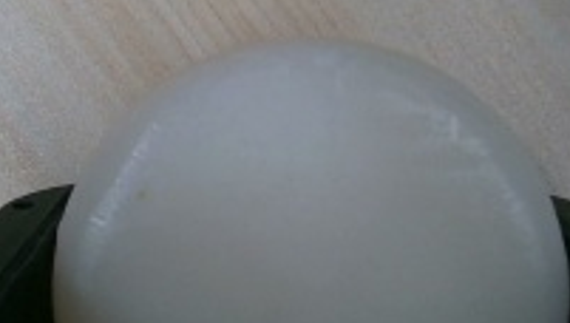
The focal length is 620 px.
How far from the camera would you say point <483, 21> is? I'd estimate 4.2 inches.
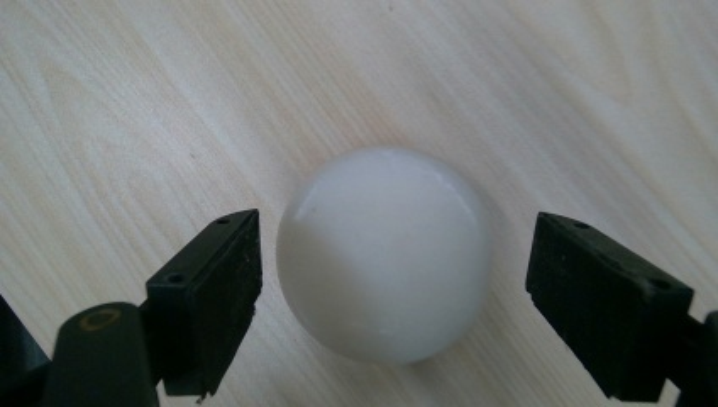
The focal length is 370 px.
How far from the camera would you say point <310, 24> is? I'd estimate 5.5 inches.
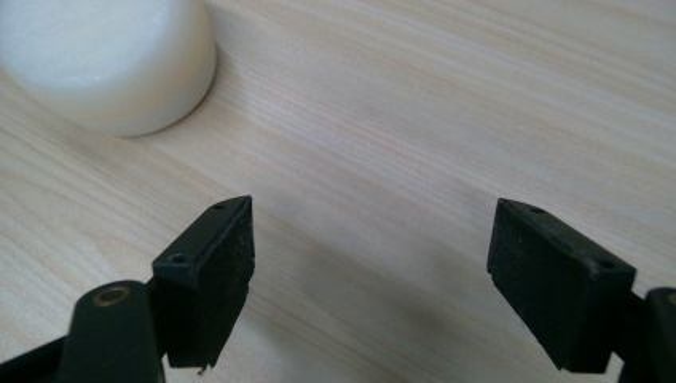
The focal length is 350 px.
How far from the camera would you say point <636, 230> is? I'd estimate 4.7 inches.
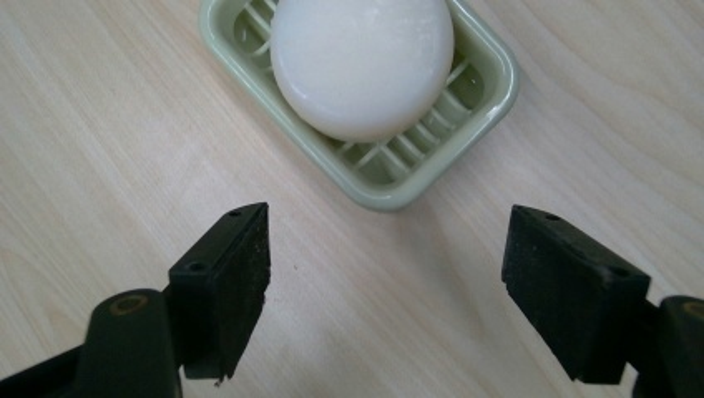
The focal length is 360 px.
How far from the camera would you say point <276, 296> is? I'd estimate 7.0 inches.
